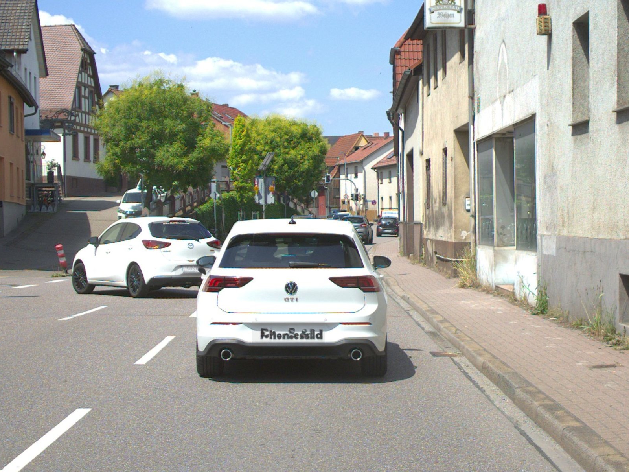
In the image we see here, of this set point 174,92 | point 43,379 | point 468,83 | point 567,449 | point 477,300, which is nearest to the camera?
point 567,449

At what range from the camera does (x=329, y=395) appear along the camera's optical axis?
11.1 meters

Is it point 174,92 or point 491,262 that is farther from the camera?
point 174,92

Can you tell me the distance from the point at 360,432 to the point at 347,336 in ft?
7.06

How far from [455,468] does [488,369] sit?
476cm

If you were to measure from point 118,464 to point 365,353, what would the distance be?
4.04 meters

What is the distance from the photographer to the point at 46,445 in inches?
340

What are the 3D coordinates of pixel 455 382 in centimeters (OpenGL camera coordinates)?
(126, -130, -1202)

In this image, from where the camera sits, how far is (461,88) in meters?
28.4

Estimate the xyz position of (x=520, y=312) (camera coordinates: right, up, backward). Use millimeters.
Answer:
(2735, -1015, -17844)

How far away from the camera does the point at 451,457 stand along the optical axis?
8.41m

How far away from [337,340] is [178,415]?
1.90 m

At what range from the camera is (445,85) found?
31.9m

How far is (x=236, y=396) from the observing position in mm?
11093

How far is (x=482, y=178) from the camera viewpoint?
24130 millimetres

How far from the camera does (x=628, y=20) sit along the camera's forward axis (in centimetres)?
1336

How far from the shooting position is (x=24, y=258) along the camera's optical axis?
43.3m

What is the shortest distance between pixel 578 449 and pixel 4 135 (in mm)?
42819

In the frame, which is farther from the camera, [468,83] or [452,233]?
[452,233]

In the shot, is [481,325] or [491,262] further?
[491,262]

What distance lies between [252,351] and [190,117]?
44459mm

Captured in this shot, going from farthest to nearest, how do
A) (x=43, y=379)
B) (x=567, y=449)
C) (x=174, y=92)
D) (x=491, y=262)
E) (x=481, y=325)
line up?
(x=174, y=92) > (x=491, y=262) > (x=481, y=325) > (x=43, y=379) > (x=567, y=449)

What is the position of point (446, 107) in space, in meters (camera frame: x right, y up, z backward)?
(3.11, 3.01, -31.74)
